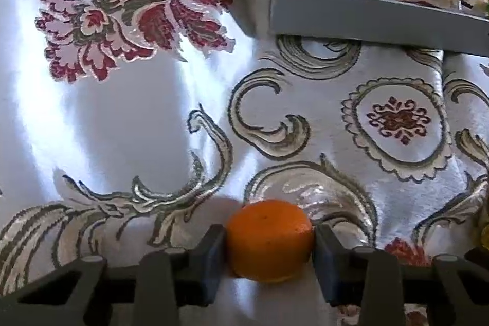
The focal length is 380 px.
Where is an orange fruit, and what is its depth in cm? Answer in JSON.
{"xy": [270, 239], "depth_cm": 13.3}
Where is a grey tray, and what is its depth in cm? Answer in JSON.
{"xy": [299, 12], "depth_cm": 23.1}
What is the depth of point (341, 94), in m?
0.231
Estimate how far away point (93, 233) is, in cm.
13.0
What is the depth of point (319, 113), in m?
0.215
